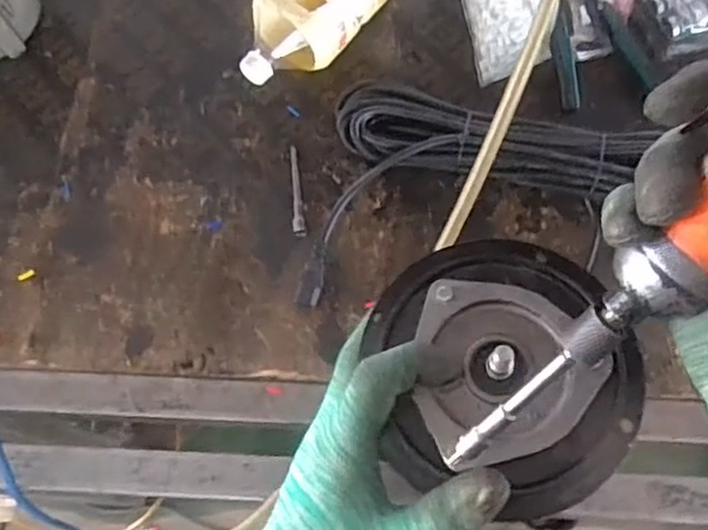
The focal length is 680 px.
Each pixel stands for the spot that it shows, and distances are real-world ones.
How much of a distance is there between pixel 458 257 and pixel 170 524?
3.848ft

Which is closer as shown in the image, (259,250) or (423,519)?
(423,519)

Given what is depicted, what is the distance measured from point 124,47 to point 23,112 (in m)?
0.130

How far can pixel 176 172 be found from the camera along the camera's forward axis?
2.317 ft

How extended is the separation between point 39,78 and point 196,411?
0.414 m

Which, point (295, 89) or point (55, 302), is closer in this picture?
point (55, 302)

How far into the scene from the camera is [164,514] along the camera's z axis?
1.361m

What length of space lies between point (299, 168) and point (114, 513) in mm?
929

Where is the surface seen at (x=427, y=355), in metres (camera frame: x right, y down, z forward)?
(0.037, 0.045, 0.345)

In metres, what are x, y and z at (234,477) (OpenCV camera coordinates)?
(-0.102, 0.183, 0.593)

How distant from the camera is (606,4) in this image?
2.413 feet

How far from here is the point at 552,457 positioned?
0.333 metres

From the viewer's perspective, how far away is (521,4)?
713 mm

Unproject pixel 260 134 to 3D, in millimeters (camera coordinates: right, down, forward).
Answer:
(-98, -138, 717)

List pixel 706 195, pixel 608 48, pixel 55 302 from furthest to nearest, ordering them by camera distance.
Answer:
pixel 608 48, pixel 55 302, pixel 706 195

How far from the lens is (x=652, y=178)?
24.6cm

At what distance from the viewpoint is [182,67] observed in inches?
29.53

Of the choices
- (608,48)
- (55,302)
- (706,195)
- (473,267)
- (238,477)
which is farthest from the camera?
(608,48)

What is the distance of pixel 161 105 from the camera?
0.736 m

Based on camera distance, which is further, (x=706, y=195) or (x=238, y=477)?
(x=238, y=477)

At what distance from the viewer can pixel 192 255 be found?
67.1 centimetres

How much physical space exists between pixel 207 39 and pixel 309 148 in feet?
0.608

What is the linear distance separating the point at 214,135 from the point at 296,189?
0.369 feet
